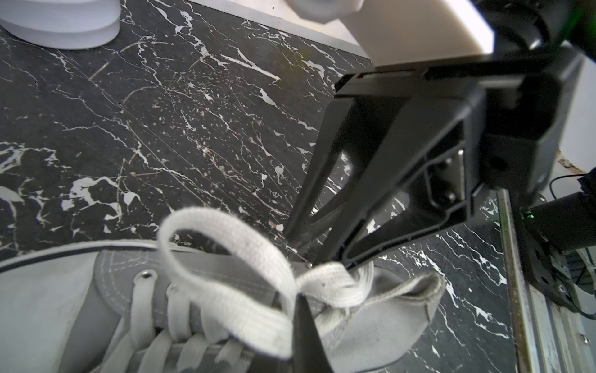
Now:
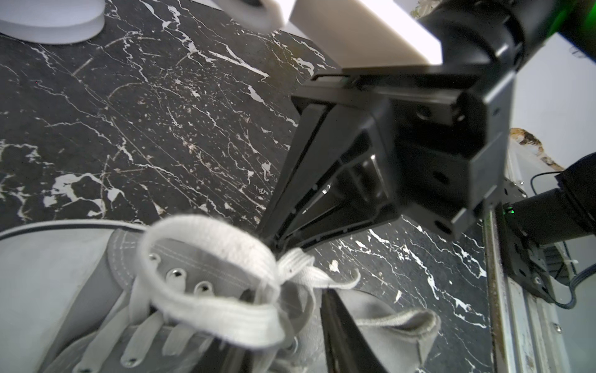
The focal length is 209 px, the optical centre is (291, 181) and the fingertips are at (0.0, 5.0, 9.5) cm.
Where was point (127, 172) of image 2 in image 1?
[143, 176]
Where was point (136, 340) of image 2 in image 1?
[147, 364]
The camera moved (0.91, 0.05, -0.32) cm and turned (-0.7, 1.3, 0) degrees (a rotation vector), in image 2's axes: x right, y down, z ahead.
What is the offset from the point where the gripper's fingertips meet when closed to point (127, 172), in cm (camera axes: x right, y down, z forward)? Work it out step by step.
Match in image 1: (143, 176)
Lens distortion: small
With the camera's turn undone = (143, 176) rotated by (0.7, -1.3, 0) degrees = (136, 173)
Disparity in x = 136 - 127 = 9 px, too small to triangulate
Estimated depth ~ 16.4 cm
Right of the camera = (x - centre x) * depth / focal length = (127 - 291) * 16.4 / 209 = -12.9 cm
Down from the camera = (y - centre y) * depth / focal length = (172 - 181) * 16.4 / 209 = -0.7 cm
Offset = (right, down, depth) - fingertips = (-12.9, -0.7, 16.4) - (0.0, 5.0, 9.5) = (-12.9, -5.7, 6.9) cm
If I closed now, would that point be between the fingertips? no
